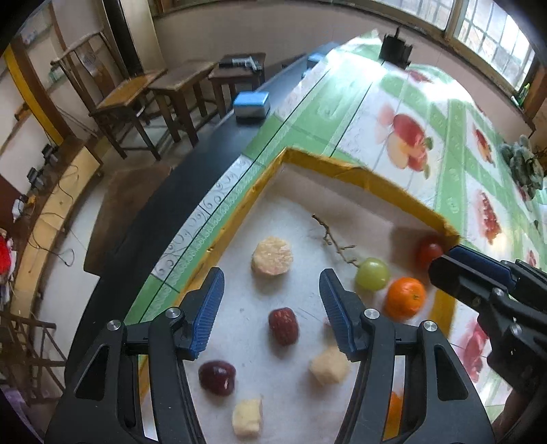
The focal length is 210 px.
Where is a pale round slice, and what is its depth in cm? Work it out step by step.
Pixel: (272, 256)
Opposite edges: (265, 274), (280, 238)
Apparent size = √((280 - 265)² + (274 - 238)²) = 39 px
True size ≈ 2.9 cm
Depth = focal length · true size / apparent size = 210 · 2.9 / 39 = 15.6 cm
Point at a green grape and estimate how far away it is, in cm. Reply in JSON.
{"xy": [373, 275], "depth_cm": 14.4}
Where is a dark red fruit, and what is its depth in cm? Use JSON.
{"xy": [217, 375], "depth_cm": 11.2}
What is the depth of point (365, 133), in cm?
20.3
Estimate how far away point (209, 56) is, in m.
1.073
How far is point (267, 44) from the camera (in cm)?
93.3
